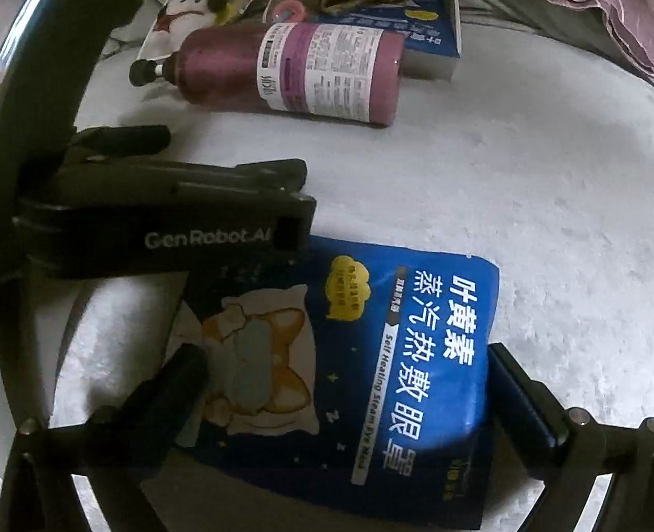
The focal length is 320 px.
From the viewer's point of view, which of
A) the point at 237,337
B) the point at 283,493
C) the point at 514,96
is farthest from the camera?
the point at 514,96

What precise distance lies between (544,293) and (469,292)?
4.3 cm

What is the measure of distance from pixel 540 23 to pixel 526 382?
41.7 cm

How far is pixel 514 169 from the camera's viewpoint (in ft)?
0.459

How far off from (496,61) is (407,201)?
0.198 metres

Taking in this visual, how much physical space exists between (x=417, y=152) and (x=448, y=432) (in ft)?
0.414

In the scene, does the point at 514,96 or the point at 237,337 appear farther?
the point at 514,96

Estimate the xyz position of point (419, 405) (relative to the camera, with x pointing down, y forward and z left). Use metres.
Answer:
(0.040, 0.082, -0.026)

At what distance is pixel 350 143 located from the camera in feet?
0.504

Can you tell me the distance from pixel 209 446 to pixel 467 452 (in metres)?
0.078

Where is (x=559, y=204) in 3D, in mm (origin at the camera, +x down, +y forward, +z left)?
(-30, 127, -116)

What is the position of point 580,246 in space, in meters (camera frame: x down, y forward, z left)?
(-0.008, 0.115, -0.119)

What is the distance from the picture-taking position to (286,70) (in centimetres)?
12.8

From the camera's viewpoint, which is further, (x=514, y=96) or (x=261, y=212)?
(x=514, y=96)

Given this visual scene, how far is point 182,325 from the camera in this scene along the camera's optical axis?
106mm

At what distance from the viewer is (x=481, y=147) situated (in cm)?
14.8

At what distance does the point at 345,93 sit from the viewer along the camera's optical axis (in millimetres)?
128

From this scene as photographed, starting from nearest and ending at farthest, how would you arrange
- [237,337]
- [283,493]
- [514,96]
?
[283,493] < [237,337] < [514,96]

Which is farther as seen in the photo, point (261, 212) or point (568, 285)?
point (568, 285)

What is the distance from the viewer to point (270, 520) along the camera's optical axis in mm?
76

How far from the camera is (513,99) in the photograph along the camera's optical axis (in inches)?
6.81

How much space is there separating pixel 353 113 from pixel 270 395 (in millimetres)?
126

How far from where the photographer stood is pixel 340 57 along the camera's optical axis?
117mm
